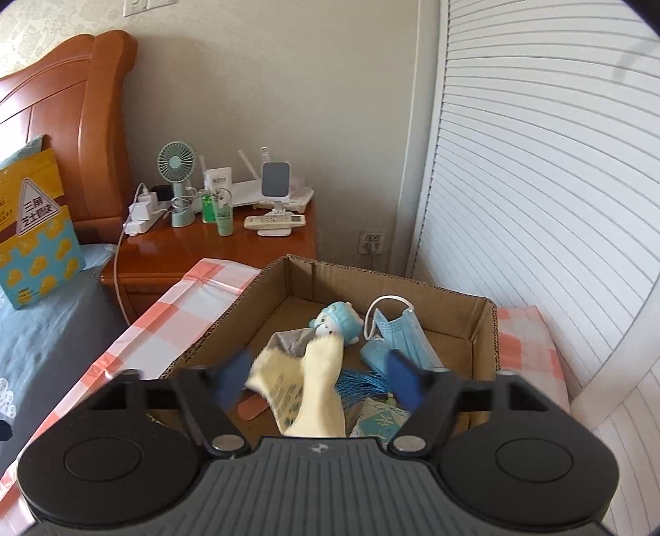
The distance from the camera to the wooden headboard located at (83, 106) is 20.6 inches.
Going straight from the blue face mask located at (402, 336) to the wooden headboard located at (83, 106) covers 35.5 inches.
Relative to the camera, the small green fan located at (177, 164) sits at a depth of 25.4 inches.
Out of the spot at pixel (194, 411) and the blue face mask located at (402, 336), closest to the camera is the spot at pixel (194, 411).
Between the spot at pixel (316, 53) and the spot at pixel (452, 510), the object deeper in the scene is the spot at pixel (316, 53).
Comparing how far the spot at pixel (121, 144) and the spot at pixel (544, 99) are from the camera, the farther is the spot at pixel (121, 144).
